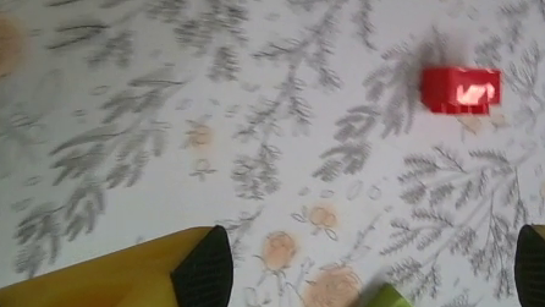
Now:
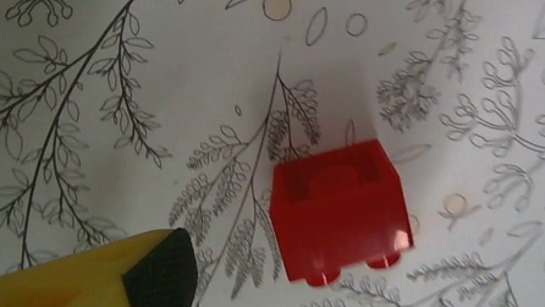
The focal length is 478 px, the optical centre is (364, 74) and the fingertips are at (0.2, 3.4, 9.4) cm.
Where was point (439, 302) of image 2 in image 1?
[481, 175]
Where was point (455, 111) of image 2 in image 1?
[507, 70]
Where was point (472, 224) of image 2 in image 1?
[504, 133]
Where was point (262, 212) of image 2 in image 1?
[409, 93]
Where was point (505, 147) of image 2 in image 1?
[526, 96]
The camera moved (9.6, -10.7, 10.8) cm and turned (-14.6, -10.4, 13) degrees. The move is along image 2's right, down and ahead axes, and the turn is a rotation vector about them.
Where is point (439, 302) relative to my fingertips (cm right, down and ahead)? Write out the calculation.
Same point in image 1: (481, 175)
Lens distortion: small
Without the rotation = (481, 175) rotated by (14.6, 10.4, -13) degrees = (583, 14)
Shift in y = 14 - 302 = -288 px
Pixels from centre = 14 - 74 = -60 px
Depth = (focal length * move down - pixels from centre * move ahead) / shift = (478 * (-10.7) - (-60) * 10.8) / (-288) = (-5114.6 - (-648)) / (-288) = -4466.6 / (-288) = 15.5 cm
Right of the camera = (x - centre x) * depth / focal length = (439 - 364) * 15.5 / 478 = 2.4 cm
Down from the camera = (y - centre y) * depth / focal length = (302 - 74) * 15.5 / 478 = 7.4 cm
From the fingertips = (right, down, depth) - fingertips = (2.4, 7.4, 15.5) - (0.2, 3.4, 9.4) = (2.2, 4.0, 6.1) cm
Would closing now pinch that exact spot? no
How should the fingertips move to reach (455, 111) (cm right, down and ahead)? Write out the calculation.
Same point in image 1: (507, 70)
Lens distortion: small
Without the rotation = (507, 70) rotated by (14.6, 10.4, -13) degrees = (597, -107)
Shift in y = -107 - 111 = -218 px
Pixels from centre = -107 - 74 = -181 px
Depth = (focal length * move down - pixels from centre * move ahead) / shift = (478 * (-10.7) - (-181) * 10.8) / (-218) = (-5114.6 - (-1954.8)) / (-218) = -3159.8 / (-218) = 14.5 cm
Right of the camera = (x - centre x) * depth / focal length = (455 - 364) * 14.5 / 478 = 2.8 cm
Down from the camera = (y - centre y) * depth / focal length = (111 - 74) * 14.5 / 478 = 1.1 cm
From the fingertips = (right, down, depth) - fingertips = (2.8, 1.1, 14.5) - (0.2, 3.4, 9.4) = (2.6, -2.3, 5.1) cm
Would closing now pinch that exact spot? no
